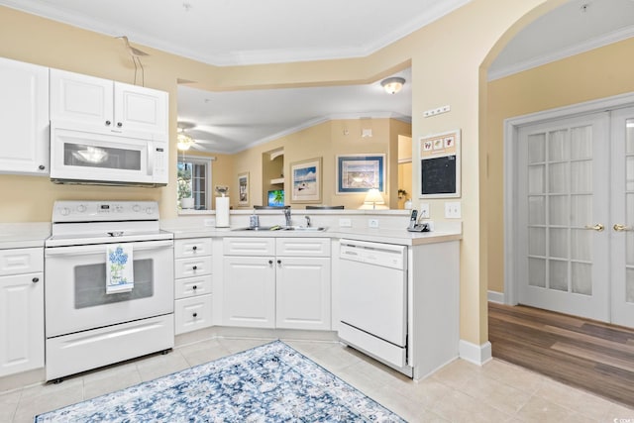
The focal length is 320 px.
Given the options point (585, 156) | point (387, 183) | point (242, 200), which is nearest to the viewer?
point (585, 156)

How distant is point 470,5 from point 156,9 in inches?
94.2

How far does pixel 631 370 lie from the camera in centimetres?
217

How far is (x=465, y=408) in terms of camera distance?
1.78 meters

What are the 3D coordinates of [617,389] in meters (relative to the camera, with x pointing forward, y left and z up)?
(1.94, -1.81, -1.08)

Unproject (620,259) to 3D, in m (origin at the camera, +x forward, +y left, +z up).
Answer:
(3.03, -2.86, -0.45)

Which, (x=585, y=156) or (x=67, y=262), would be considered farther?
(x=585, y=156)

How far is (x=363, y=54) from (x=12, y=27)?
281 cm

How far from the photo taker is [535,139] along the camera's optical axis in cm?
357

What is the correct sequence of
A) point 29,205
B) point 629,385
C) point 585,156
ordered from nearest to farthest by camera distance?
point 629,385 → point 29,205 → point 585,156

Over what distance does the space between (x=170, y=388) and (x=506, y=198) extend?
12.2 ft

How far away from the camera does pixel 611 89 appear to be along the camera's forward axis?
296cm

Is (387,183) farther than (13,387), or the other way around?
(387,183)

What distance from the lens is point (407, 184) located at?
793 centimetres

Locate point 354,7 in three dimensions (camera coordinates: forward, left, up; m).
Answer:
(2.54, -0.29, 1.61)

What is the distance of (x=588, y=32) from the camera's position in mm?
2912

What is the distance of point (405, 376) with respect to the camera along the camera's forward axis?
2.11 meters

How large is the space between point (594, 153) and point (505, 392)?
8.54ft

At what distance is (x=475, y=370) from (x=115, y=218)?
2.92 meters

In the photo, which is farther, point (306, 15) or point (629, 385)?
point (306, 15)

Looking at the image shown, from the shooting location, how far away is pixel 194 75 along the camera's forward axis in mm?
3184

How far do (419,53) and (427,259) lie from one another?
5.72 ft

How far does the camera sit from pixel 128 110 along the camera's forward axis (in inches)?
99.2
